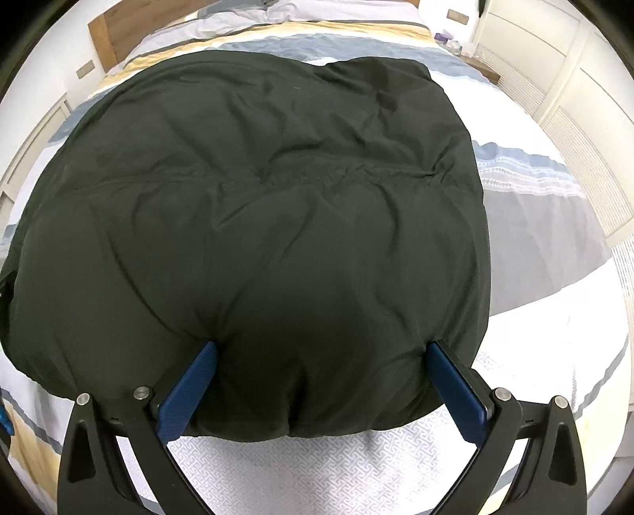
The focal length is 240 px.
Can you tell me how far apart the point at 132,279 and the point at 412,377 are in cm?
14.7

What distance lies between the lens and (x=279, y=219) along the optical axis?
10.9 cm

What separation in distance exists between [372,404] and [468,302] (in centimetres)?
7.2

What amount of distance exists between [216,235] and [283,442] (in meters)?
0.160

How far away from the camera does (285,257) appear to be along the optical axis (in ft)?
0.346

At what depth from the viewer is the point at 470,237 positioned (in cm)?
11.8

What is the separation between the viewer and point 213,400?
9.9cm

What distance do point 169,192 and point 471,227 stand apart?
0.555 feet

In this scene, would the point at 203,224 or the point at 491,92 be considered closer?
the point at 203,224

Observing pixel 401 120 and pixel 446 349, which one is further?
pixel 401 120

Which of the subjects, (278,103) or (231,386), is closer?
(231,386)

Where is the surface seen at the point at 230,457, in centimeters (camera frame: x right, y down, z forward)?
(-7.4, 15.3, 14.5)

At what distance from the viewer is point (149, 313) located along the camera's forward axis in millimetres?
97

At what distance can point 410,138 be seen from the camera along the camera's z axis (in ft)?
0.478

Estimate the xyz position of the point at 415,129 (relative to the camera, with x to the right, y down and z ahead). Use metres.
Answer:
(0.069, -0.102, 0.148)

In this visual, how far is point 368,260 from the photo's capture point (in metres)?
0.108

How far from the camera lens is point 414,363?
0.104 meters

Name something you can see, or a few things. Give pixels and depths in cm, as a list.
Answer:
- patterned white strip (325, 467): 14.6 cm
